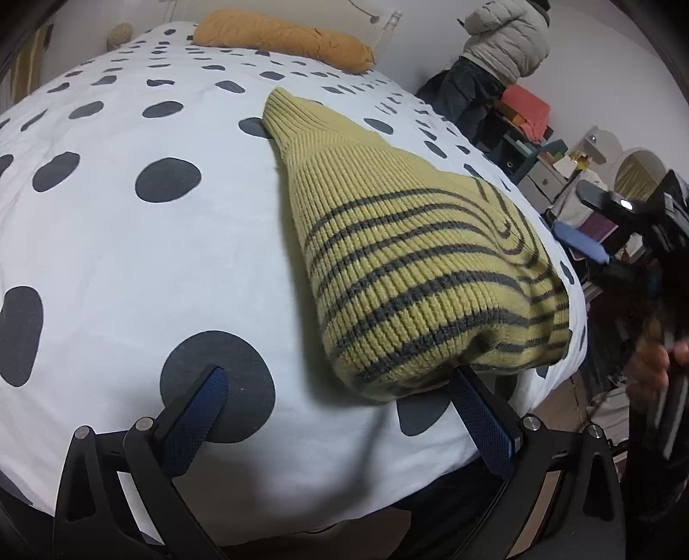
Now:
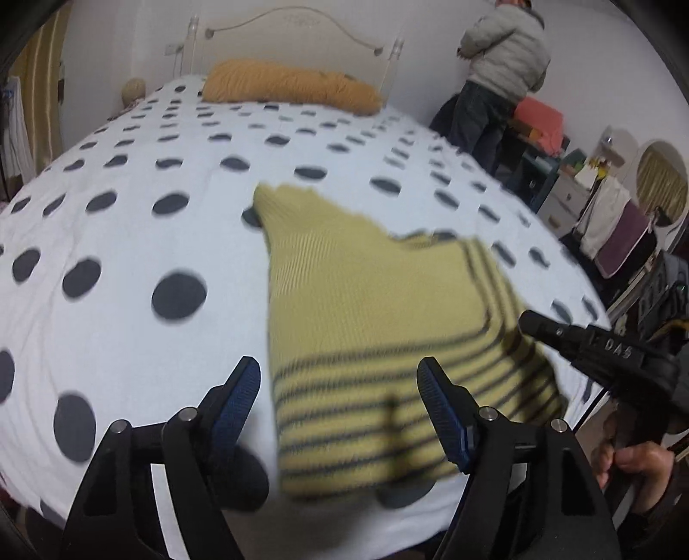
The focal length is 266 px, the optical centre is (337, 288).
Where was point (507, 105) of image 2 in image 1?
[496, 85]
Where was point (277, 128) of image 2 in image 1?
[270, 68]
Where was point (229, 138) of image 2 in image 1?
[223, 69]
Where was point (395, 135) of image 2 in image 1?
[383, 93]
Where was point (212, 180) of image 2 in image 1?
[206, 96]
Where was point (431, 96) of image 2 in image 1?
[419, 68]
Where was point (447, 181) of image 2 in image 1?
[433, 137]
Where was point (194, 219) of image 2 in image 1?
[188, 121]
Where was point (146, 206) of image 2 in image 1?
[136, 111]
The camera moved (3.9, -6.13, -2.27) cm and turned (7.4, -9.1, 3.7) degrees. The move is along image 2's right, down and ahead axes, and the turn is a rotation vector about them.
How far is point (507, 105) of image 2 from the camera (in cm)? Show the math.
Same point in image 1: (496, 85)
Lens distortion: too large to triangulate
Estimated depth ~ 93.8 cm
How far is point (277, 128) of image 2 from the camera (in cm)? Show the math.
Same point in image 1: (270, 68)
Lens distortion: too large to triangulate
Estimated depth ~ 62.4 cm
